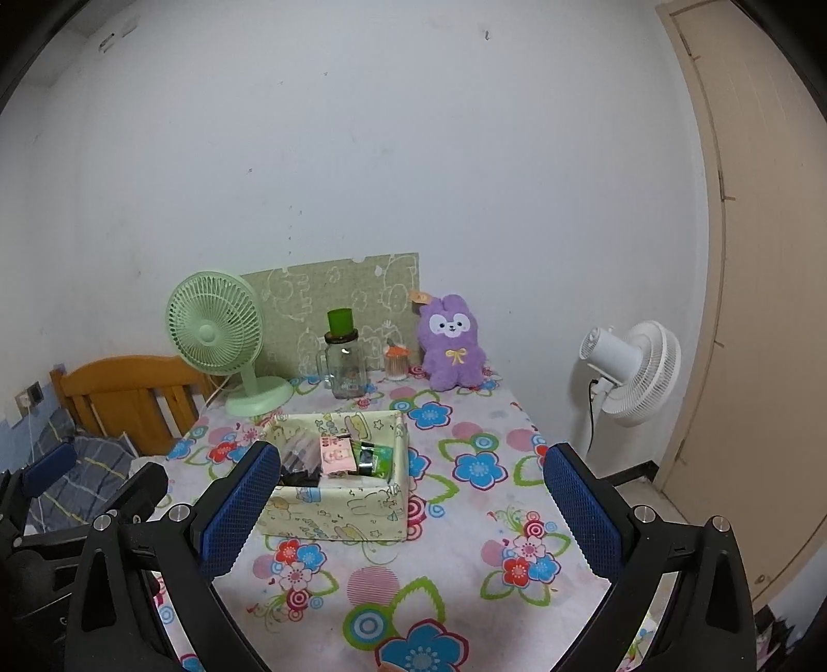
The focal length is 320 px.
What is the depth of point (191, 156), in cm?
55.5
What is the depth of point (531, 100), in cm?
58.2
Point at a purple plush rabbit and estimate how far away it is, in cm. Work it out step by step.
Location: (446, 332)
Edge pixels: (422, 347), (477, 338)
Apparent span = √((477 - 422)² + (347 - 338)²) = 56 px
Real span ≈ 12.2 cm
Depth = focal length · real span / apparent span = 320 · 12.2 / 56 = 69.7 cm
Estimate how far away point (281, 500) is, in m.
0.299
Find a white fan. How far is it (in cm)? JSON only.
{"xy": [639, 367], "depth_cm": 64.5}
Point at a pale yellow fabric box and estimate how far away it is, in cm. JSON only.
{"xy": [349, 514], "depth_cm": 30.5}
